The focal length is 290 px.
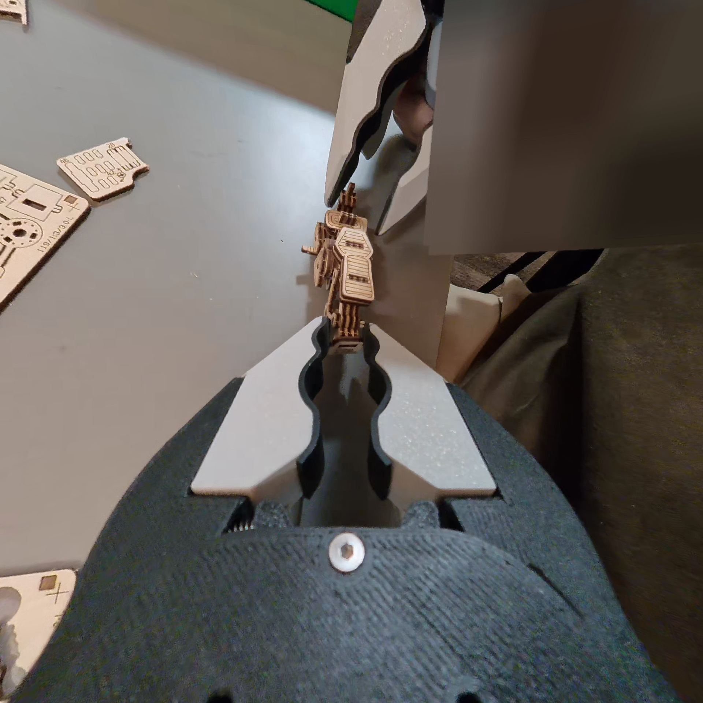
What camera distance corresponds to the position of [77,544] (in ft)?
0.36

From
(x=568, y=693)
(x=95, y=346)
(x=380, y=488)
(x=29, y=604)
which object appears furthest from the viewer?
(x=95, y=346)

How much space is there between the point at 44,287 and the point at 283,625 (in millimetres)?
172

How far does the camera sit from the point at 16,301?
0.13m

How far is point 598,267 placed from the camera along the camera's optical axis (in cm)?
18.2

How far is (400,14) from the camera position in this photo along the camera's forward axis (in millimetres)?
139

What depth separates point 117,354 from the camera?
0.13 metres

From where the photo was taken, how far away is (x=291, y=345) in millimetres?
111

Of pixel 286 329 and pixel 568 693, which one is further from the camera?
pixel 286 329

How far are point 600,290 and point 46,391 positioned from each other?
27.2cm

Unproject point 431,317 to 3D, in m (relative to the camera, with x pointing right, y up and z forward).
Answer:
(0.053, 0.023, 0.194)

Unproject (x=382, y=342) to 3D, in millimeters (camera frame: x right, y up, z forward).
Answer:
(12, 3, 115)

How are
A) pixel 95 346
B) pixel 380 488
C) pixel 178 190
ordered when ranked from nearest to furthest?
1. pixel 380 488
2. pixel 95 346
3. pixel 178 190

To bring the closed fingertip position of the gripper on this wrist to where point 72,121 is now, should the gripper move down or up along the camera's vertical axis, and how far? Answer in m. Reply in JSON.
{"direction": "up", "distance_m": 0.112}

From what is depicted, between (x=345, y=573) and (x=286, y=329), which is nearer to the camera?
(x=345, y=573)

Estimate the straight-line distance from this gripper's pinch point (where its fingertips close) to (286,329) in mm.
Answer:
37

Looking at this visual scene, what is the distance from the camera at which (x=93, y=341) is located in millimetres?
133

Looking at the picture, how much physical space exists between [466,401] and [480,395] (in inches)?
6.35

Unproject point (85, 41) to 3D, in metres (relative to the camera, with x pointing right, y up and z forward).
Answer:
(-0.163, 0.191, 0.182)

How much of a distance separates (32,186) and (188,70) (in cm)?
13.1

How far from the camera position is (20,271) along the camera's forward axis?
131mm

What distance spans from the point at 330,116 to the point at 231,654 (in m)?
0.29

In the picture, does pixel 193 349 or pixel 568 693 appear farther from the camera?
pixel 193 349

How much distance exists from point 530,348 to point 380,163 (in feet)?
0.58

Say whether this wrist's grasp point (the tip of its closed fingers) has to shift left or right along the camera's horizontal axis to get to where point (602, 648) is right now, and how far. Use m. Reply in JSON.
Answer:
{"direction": "right", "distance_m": 0.035}

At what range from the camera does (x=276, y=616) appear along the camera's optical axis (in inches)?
1.70

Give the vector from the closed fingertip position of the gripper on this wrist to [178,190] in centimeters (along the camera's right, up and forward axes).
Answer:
(-9.9, 7.8, 1.6)
